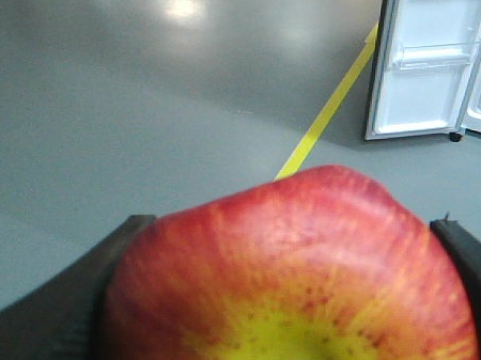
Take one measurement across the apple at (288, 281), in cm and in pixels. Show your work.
True size: about 6.0 cm
Edges: (110, 281), (461, 281)
Apparent size = 461 - 110 = 351 px
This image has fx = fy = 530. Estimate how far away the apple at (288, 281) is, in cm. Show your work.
Depth = focal length * true size / apparent size = 530 * 6.0 / 351 = 9.1 cm
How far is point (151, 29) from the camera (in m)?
2.61
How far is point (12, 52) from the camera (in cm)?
239.2
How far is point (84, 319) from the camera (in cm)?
8.4
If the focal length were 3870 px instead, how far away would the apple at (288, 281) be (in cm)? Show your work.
Depth = focal length * true size / apparent size = 3870 * 6.0 / 351 = 66.2 cm
